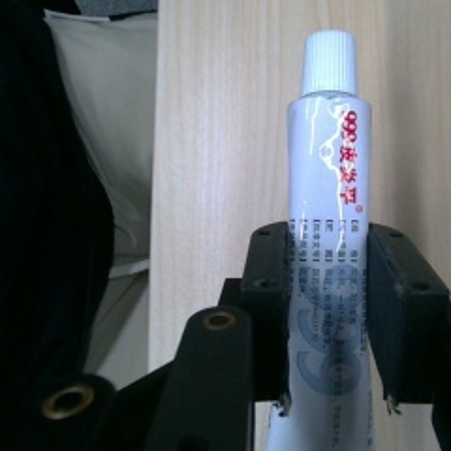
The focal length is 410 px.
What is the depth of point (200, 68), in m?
0.20
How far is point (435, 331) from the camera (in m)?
0.07
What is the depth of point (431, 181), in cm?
17.4
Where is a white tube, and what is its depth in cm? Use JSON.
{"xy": [326, 423], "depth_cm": 9.2}
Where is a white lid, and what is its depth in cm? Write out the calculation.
Position in the image: (331, 68)
Opposite edges: (305, 62), (354, 62)
Size in the image = 354 − 305 = 49 px
True size ≈ 1.4 cm
Depth = focal length × true size / size in the image = 410 × 1.4 / 49 = 11.7 cm
